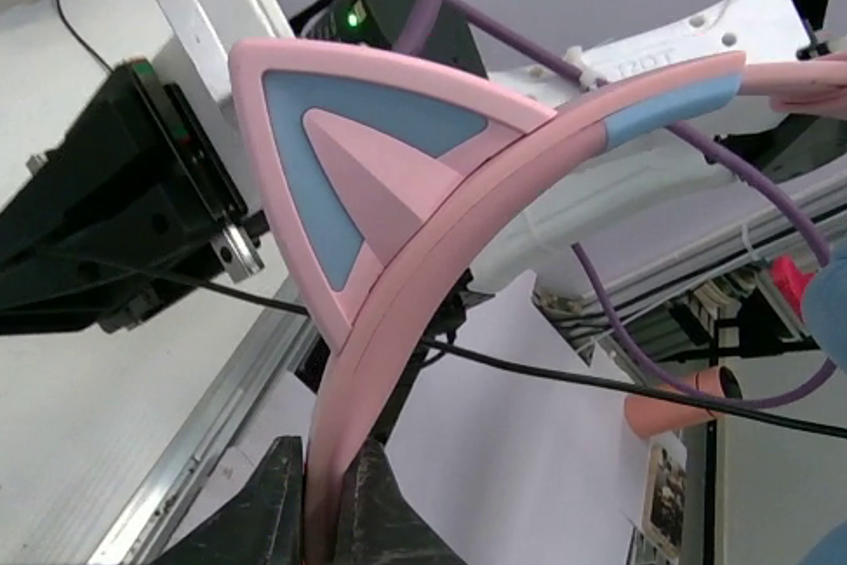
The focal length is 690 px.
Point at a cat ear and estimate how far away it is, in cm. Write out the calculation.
Location: (360, 136)
Endpoints: (240, 43), (428, 216)
Size in the image = √((428 − 240)² + (216 − 43)²) = 255 px
True size ≈ 4.0 cm
Distance = focal length × true size / size in the image = 690 × 4.0 / 255 = 10.8 cm
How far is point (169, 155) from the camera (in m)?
0.223
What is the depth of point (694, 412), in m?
0.896
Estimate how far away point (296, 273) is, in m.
0.117
